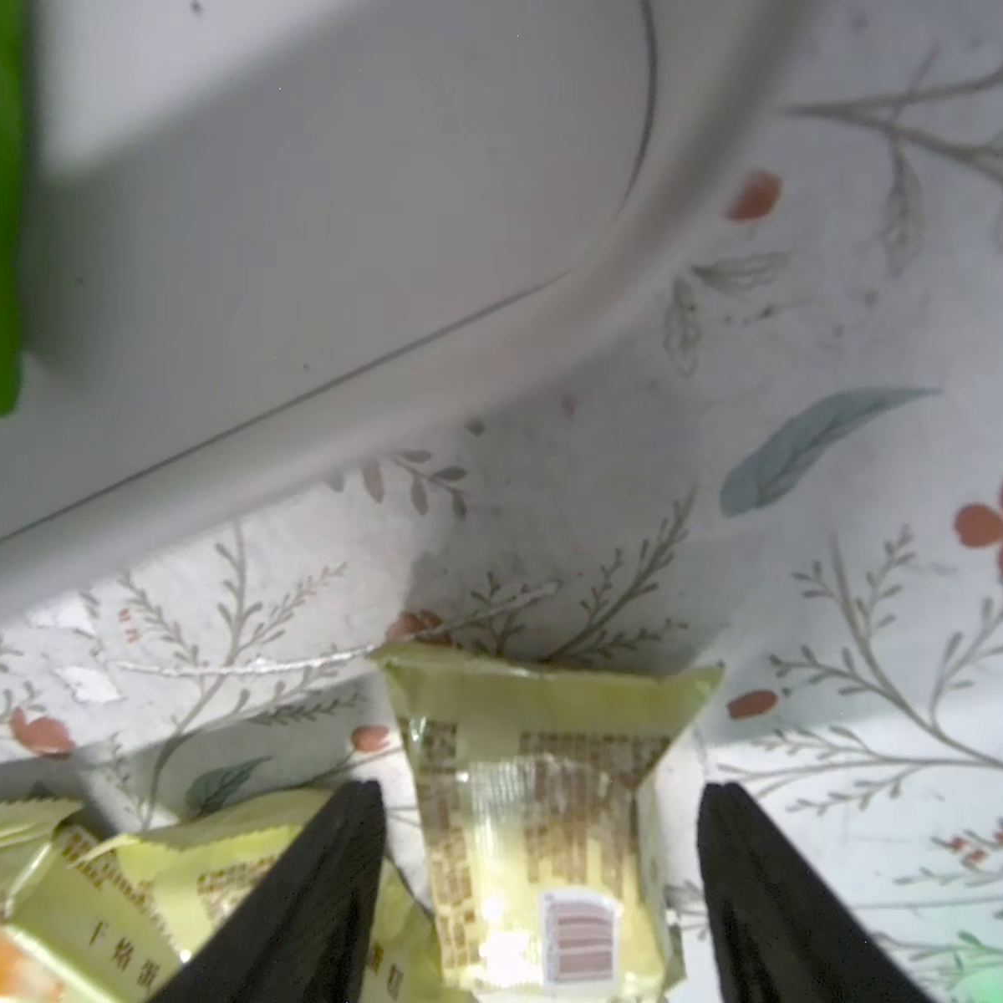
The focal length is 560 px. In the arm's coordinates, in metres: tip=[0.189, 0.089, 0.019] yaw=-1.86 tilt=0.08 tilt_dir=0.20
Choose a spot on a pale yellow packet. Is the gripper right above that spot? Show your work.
Pale yellow packet: pixel (542, 825)
Going straight down, the gripper lands at: (550, 811)
Error right in the image ≈ -0.001 m
Error up in the image ≈ 0.000 m
Image right, in the arm's axes = (cos(yaw), sin(yaw)) = (cos(-1.86), sin(-1.86)) = (-0.285, -0.958)
Image up, in the arm's axes = (-sin(yaw), cos(yaw)) = (0.958, -0.285)
Move = error right · image right + error up · image up = -0.001 · (-0.285, -0.958) + 0.000 · (0.958, -0.285) = (0.000, 0.001) m
Goal = tip + move = (0.189, 0.089) + (0.000, 0.001) = (0.189, 0.090) m
Length of the move = √(0.000² + 0.001²) = 0.001 m
Lined up (within 0.02 m)? 0.001 < 0.02, so yes
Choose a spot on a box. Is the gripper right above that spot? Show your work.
Box: pixel (291, 262)
Going straight down, the gripper lands at: (550, 811)
Error right in the image ≈ -0.034 m
Error up in the image ≈ 0.081 m
Image right, in the arm's axes = (cos(yaw), sin(yaw)) = (cos(-1.86), sin(-1.86)) = (-0.285, -0.958)
Image up, in the arm's axes = (-sin(yaw), cos(yaw)) = (0.958, -0.285)
Move = error right · image right + error up · image up = -0.034 · (-0.285, -0.958) + 0.081 · (0.958, -0.285) = (0.087, 0.009) m
Goal = tip + move = (0.189, 0.089) + (0.087, 0.009) = (0.276, 0.098) m
Length of the move = √(0.087² + 0.009²) = 0.087 m
Lined up (within 0.02 m)? 0.087 ≥ 0.02, so no
